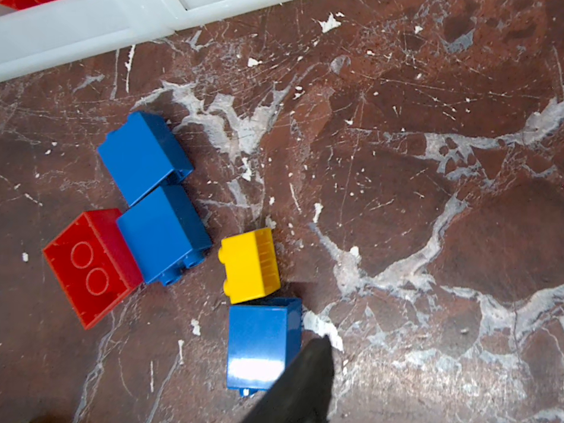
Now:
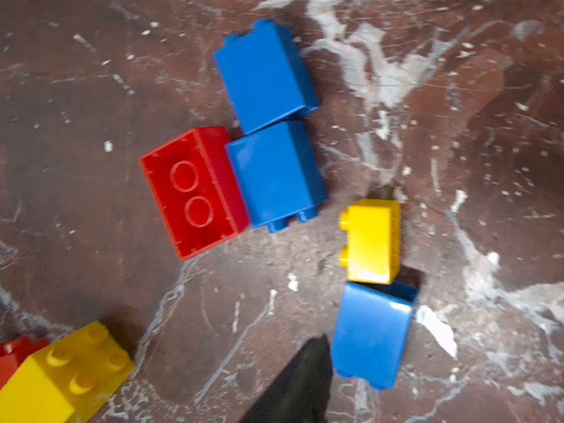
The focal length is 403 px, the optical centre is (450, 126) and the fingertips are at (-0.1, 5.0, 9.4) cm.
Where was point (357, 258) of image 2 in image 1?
[235, 282]
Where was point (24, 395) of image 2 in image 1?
out of view
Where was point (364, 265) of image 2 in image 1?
[242, 287]
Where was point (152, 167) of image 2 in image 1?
[54, 254]
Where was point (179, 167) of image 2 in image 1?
[76, 248]
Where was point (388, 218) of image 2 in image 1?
[255, 240]
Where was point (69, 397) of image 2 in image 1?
out of view
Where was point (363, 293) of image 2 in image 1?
[243, 312]
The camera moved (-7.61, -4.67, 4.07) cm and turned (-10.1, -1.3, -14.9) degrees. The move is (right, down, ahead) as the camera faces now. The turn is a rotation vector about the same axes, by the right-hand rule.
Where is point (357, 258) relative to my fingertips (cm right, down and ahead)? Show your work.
In image 1: (235, 282)
Lens distortion: small
Without the rotation = (235, 282) rotated by (10.1, 1.3, 14.9) degrees = (232, 149)
Parallax in x = 232 − 357 = -125 px
Pixels from centre = 232 − 450 = -218 px
Depth = (focal length × move right − pixels from centre × move ahead) / parallax = (403 × (-7.61) − (-218) × 4.07) / (-125) = (-3066.83 − (-887.26)) / (-125) = -2179.57 / (-125) = 17.4 cm
Right of the camera ≈ -4.0 cm
Down from the camera ≈ 5.3 cm
From the fingertips = (right, down, depth) − fingertips = (-4.0, 5.3, 17.4) − (-0.1, 5.0, 9.4) = (-3.9, 0.3, 8.0) cm
If I closed now, would that point be between the fingertips? no
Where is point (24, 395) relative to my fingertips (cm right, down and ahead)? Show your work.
In image 1: out of view, so can't triangulate
Depth ≈ 18.4 cm
Right of the camera ≈ -19.6 cm
Down from the camera ≈ 11.6 cm
From the fingertips = (right, down, depth) − fingertips = (-19.6, 11.6, 18.4) − (-0.1, 5.0, 9.4) = (-19.5, 6.6, 9.0) cm
If I closed now, would that point be between the fingertips? no
